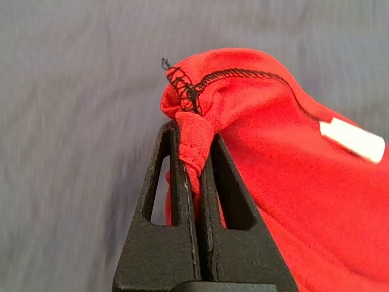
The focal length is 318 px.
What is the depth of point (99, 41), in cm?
19.3
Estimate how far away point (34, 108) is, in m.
0.170
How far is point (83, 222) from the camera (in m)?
0.149
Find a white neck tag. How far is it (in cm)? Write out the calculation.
Pixel: (351, 140)
Edge pixels: (319, 123), (384, 152)
Span in the image = √((384 - 319)² + (152 - 123)²) = 71 px
Real span ≈ 3.3 cm
Depth = focal length × real span / span in the image = 318 × 3.3 / 71 = 14.8 cm
